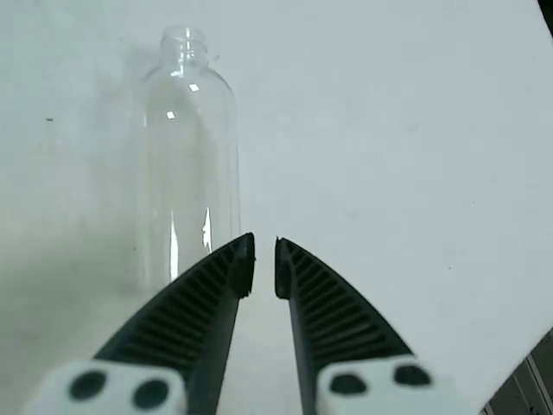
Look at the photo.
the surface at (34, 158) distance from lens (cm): 16.9
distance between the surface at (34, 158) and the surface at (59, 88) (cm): 3.4
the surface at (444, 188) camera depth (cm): 26.1
